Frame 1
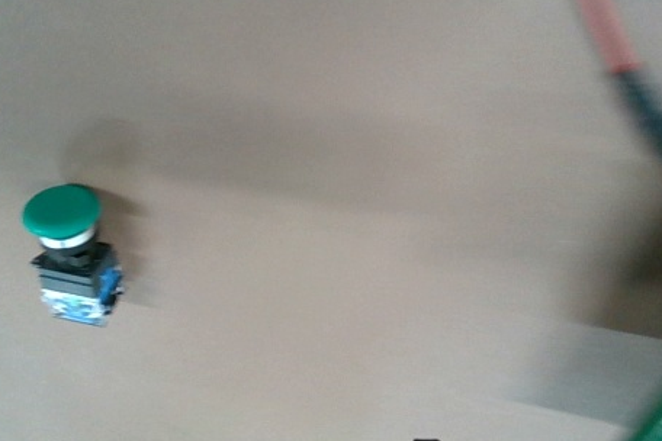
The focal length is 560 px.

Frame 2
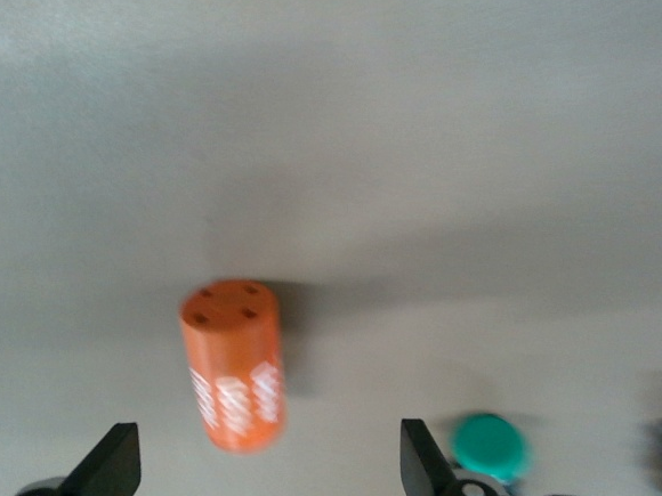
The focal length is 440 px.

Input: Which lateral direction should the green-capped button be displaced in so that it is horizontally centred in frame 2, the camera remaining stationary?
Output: left
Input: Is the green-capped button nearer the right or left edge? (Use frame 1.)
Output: left
